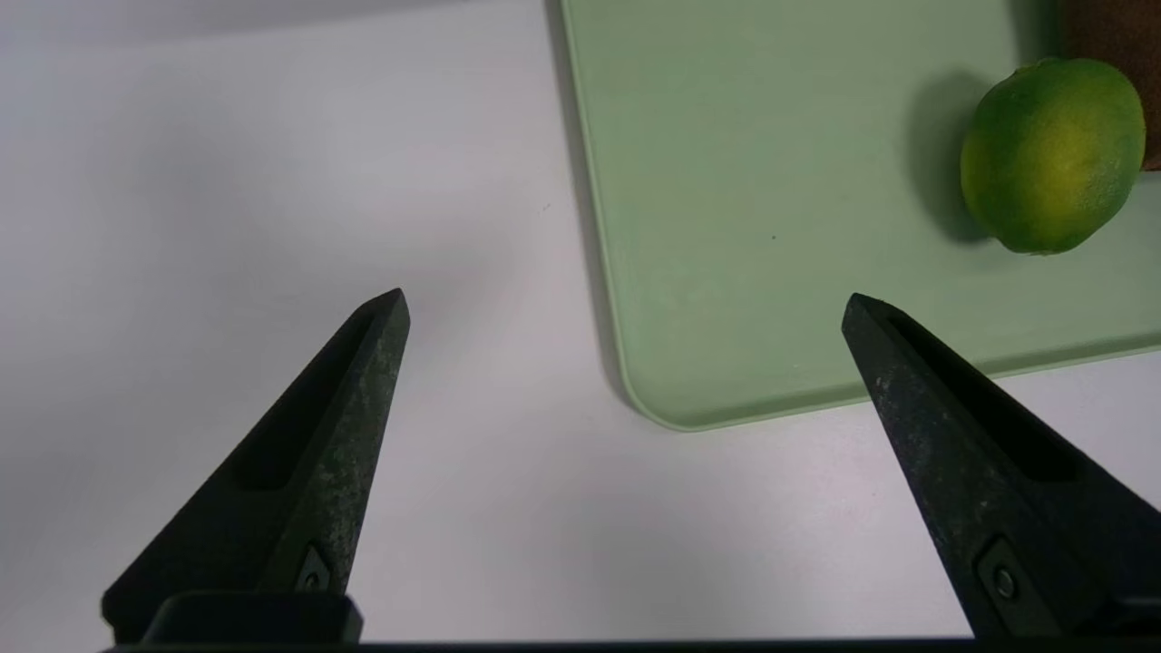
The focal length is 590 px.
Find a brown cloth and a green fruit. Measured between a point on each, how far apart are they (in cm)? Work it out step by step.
Brown cloth: pixel (1122, 42), depth ≈ 26.5 cm
Green fruit: pixel (1054, 143), depth ≈ 24.1 cm
Gap in the image plane ≈ 7.3 cm
Depth gap = 26.5 - 24.1 = 2.4 cm
Straight-line distance = √(gap in the image plane² + depth gap²) = √(7.3² + 2.4²) = 7.7 cm
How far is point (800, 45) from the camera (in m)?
0.30
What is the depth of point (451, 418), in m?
0.28
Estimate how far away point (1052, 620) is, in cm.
6.6
